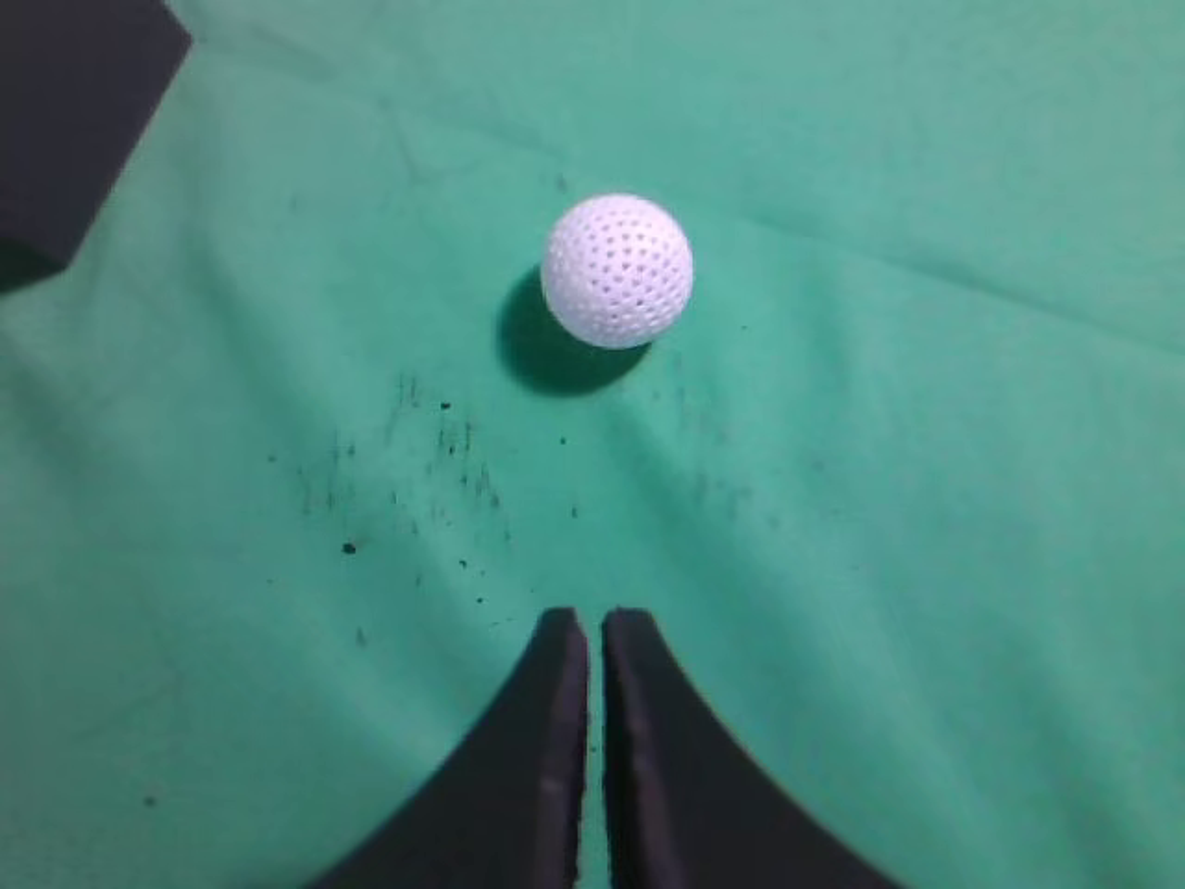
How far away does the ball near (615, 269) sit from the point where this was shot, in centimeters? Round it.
The depth is 24 centimeters.
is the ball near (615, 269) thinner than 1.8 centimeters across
No.
